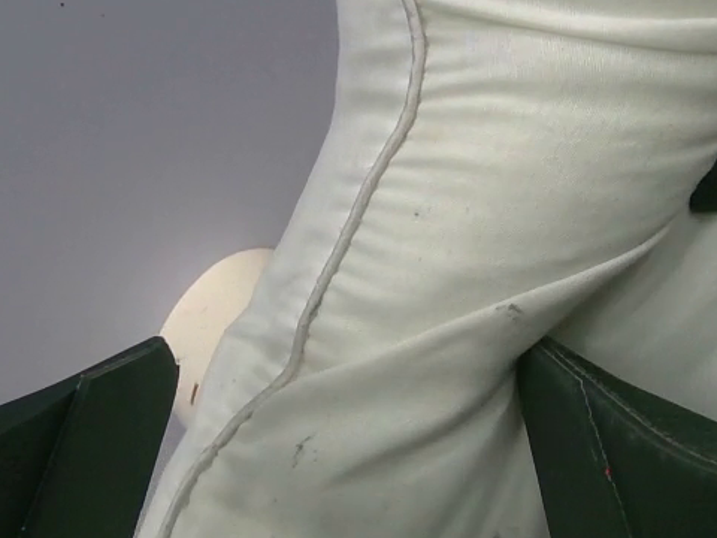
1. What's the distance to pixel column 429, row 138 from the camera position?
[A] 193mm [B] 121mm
[B] 121mm
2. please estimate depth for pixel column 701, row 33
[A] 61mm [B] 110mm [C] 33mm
[B] 110mm
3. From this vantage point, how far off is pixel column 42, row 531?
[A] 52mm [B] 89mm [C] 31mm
[B] 89mm
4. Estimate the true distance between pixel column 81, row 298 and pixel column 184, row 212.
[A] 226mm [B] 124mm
[B] 124mm
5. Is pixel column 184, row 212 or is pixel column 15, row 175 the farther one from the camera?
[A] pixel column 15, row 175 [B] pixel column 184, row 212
[B] pixel column 184, row 212
